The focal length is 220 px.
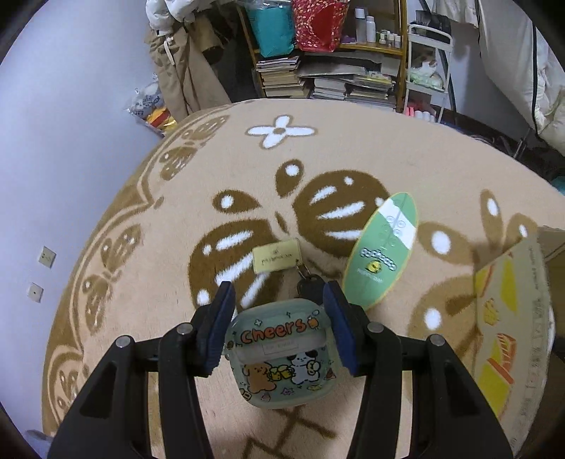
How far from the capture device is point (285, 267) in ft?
0.713

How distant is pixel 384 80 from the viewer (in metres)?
0.730

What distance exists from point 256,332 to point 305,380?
0.035m

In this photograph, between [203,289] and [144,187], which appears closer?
[203,289]

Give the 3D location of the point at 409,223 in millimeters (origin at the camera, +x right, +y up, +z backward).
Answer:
(137, 8, -200)

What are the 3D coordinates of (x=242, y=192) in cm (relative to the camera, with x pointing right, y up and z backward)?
(-4.7, 4.9, -27.3)

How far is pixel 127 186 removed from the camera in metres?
0.378

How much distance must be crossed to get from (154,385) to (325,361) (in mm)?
213

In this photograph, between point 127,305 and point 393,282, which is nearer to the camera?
point 393,282

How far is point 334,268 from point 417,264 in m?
0.090

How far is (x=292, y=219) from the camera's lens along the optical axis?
242 millimetres

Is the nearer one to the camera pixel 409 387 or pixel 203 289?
pixel 409 387

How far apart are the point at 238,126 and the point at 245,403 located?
1.369 feet

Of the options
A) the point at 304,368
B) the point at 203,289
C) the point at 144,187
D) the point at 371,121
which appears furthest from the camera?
the point at 144,187

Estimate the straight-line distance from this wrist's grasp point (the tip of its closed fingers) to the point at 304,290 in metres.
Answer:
0.079

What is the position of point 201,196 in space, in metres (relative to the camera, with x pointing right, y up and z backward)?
(-0.107, 0.047, -0.285)

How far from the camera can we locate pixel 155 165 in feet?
1.258

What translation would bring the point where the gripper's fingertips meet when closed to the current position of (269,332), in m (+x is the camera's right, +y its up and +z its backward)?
(-0.004, -0.011, 0.040)

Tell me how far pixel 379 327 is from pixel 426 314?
147 mm

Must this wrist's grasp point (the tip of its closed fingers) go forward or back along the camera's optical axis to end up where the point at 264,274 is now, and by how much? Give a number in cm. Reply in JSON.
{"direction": "forward", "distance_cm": 8.6}

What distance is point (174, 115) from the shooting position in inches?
35.89

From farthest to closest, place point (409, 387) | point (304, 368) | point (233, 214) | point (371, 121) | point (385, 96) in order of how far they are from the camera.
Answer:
point (385, 96)
point (371, 121)
point (233, 214)
point (409, 387)
point (304, 368)

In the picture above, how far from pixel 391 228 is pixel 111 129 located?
4.018 ft

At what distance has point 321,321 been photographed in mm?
91

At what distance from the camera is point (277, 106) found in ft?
1.271

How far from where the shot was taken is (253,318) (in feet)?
0.317

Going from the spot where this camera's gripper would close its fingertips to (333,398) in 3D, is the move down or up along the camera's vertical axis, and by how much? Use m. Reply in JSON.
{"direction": "down", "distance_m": 0.116}
